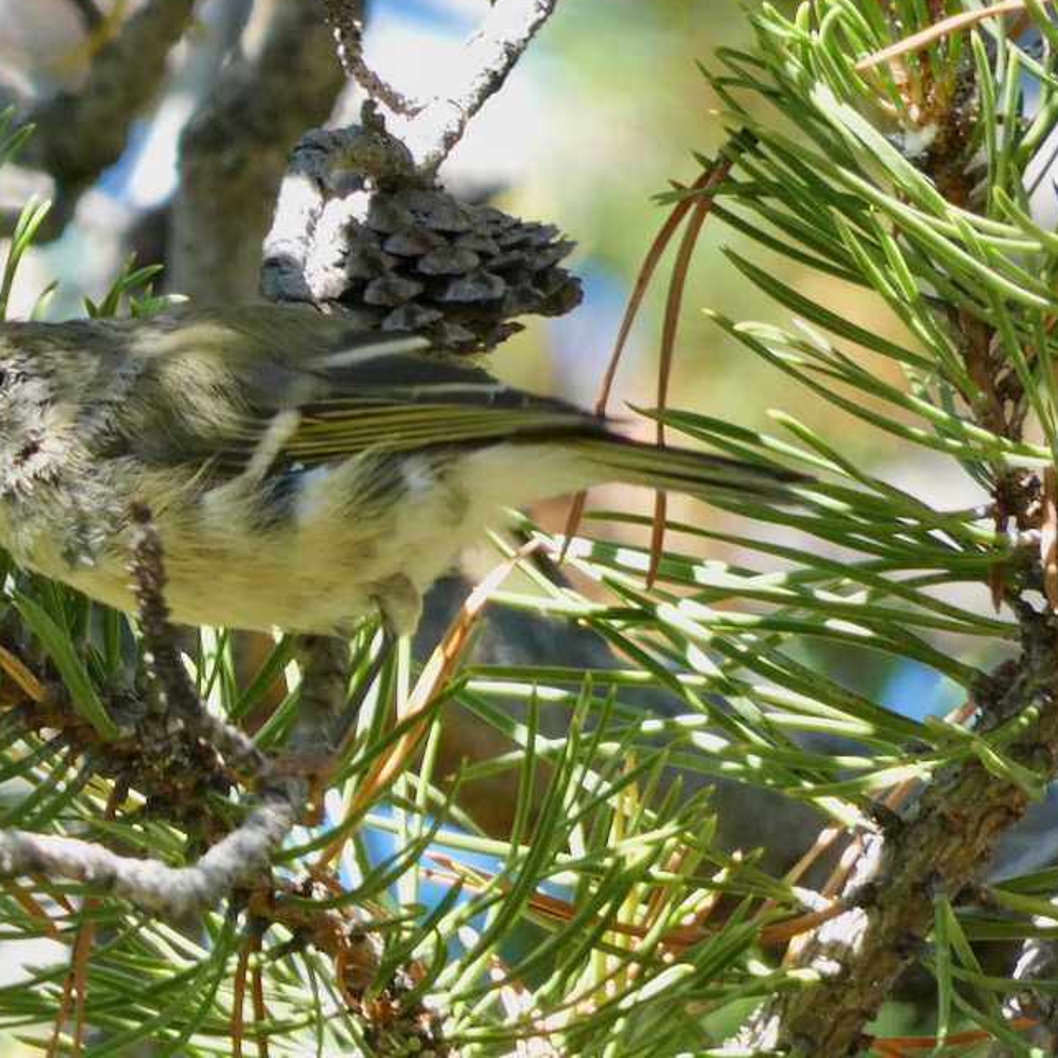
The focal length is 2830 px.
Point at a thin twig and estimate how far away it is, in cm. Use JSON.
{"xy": [348, 27], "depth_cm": 32.3}
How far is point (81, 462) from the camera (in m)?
0.350
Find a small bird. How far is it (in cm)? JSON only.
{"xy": [251, 458], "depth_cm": 35.4}
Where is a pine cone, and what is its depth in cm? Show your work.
Pixel: (442, 267)
Opposite edges: (322, 248), (579, 289)
Size in the image = sqrt((579 - 322)^2 + (289 - 248)^2) = 260 px
Physical size ≈ 3.1 cm
Distance from the camera = focal length * physical size / size in the image = 2830 * 3.1 / 260 = 33.7 cm
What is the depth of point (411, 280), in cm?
34.0
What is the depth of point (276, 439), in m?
0.354
